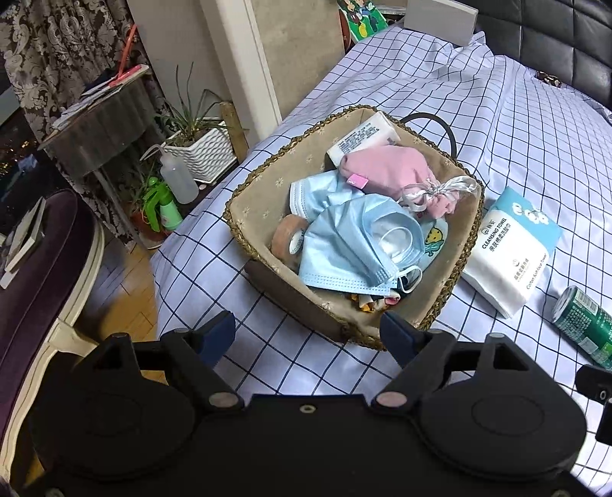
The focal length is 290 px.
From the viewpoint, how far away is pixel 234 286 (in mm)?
285

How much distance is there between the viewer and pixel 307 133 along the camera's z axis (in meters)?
0.27

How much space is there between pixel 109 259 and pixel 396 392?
1222 mm

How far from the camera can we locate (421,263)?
0.25m

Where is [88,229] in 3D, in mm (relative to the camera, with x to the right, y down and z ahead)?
(-596, -53, 601)

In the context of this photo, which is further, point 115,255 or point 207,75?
point 115,255

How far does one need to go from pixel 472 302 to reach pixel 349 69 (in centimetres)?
64.1

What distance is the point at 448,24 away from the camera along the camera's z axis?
0.53 meters

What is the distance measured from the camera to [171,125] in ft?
2.68

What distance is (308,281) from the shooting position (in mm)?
233

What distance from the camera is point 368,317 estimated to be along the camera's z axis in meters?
0.27

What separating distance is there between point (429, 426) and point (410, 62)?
0.79m

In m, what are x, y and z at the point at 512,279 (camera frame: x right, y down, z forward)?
(0.212, 0.032, 0.241)

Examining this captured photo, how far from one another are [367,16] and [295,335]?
955 mm

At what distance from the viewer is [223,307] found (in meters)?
0.28

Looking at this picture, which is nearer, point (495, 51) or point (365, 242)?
point (365, 242)

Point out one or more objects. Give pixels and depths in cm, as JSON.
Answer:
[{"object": "white pack", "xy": [363, 140], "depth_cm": 27.1}, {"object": "pink pouch", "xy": [386, 172], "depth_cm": 23.5}, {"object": "whole basket", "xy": [264, 184], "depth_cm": 24.4}, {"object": "tape roll", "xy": [287, 239], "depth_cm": 24.1}]

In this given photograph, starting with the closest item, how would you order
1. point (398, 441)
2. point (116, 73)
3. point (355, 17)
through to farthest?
point (398, 441) → point (116, 73) → point (355, 17)
